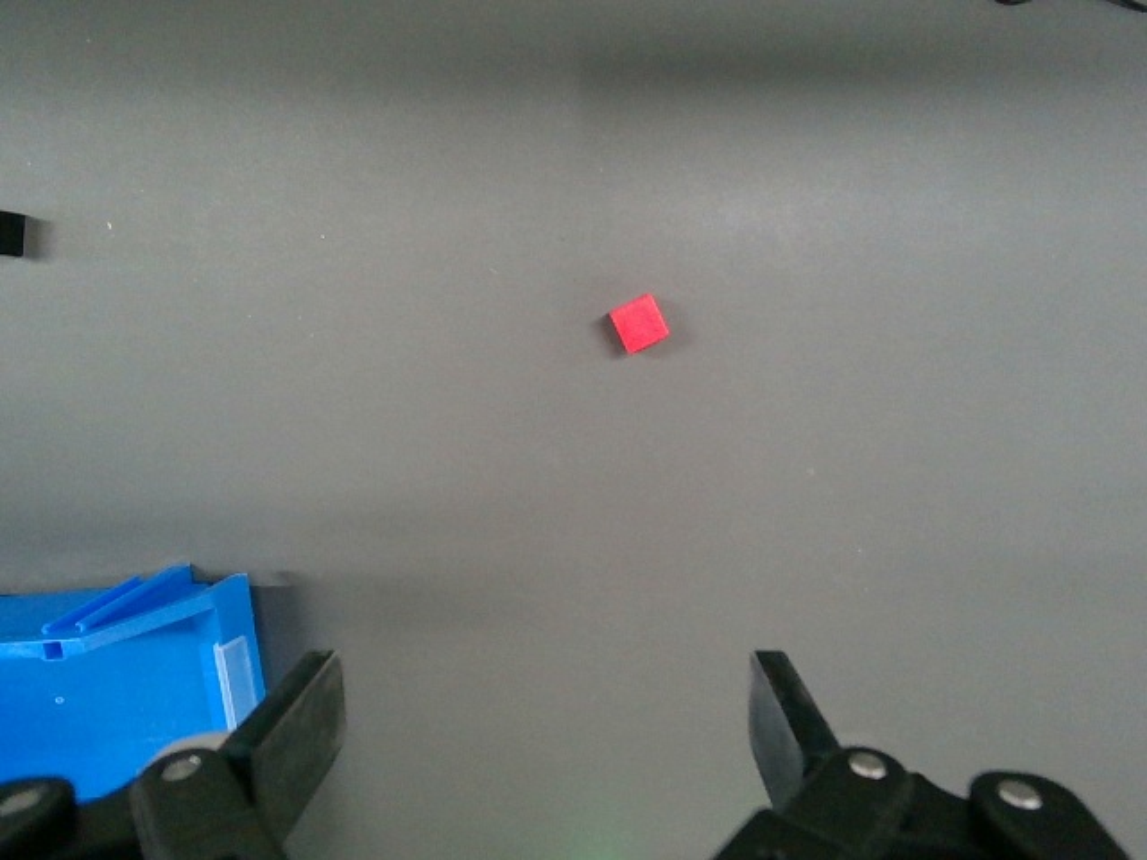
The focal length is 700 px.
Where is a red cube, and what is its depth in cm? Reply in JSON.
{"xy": [637, 326], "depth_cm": 54.2}
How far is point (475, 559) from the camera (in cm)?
61.6
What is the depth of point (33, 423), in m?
0.603
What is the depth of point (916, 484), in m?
0.595
